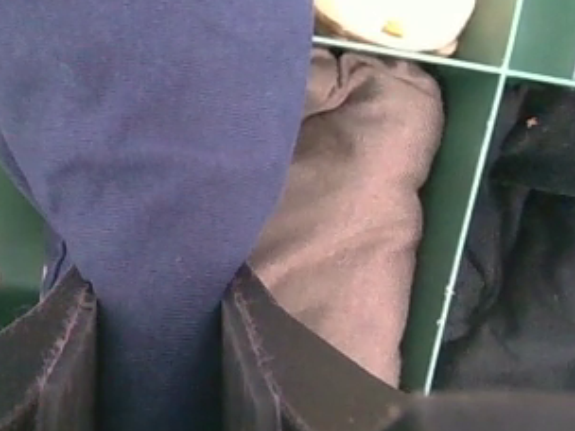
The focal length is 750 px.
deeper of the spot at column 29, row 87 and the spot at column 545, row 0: the spot at column 545, row 0
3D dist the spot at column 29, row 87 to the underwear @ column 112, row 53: 1.5cm
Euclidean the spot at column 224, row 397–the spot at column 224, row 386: 0.2cm
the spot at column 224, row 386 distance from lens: 11.7cm
